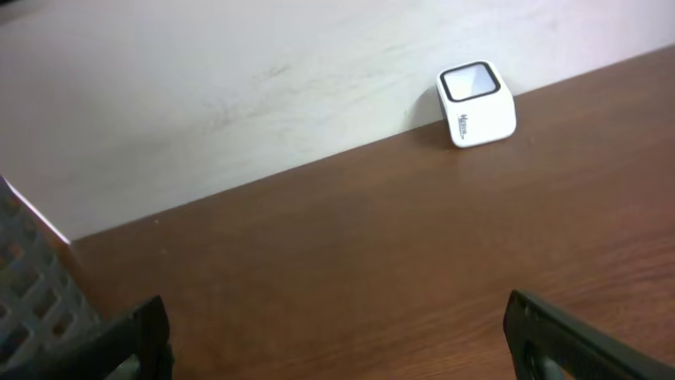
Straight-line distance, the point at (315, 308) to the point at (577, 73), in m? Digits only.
0.61
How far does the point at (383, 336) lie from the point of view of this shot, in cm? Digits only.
29
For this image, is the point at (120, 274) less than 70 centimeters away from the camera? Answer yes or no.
yes
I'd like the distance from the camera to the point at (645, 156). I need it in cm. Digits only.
37
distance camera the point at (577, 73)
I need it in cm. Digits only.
60
